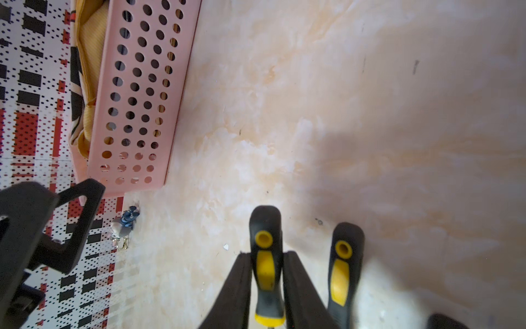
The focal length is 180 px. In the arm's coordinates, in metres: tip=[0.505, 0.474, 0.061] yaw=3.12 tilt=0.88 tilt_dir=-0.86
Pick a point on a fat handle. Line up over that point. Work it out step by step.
Fat handle: pixel (265, 236)
Spot straight below the gripper: (301, 249)
Error right in the picture ≈ 0.011 m (measured in the arm's xy plane; from this camera angle, the point appears left of the landing spot)
Error up in the picture ≈ 0.017 m
Picture right, in the arm's axes = (cos(yaw), sin(yaw)) = (cos(3.12), sin(3.12)) = (-1.000, 0.022)
Picture up, in the arm's axes = (-sin(yaw), cos(yaw)) = (-0.022, -1.000)
Move = error right × picture right + error up × picture up = 0.011 × (-1.000, 0.022) + 0.017 × (-0.022, -1.000) = (-0.011, -0.017) m
Goal = tip + move = (0.505, 0.474) + (-0.011, -0.017) = (0.494, 0.457) m
Distance to move = √((-0.011)² + (-0.017)²) = 0.02025 m
Already lined up (within 0.02 m)? 0.02025 ≥ 0.02, so no
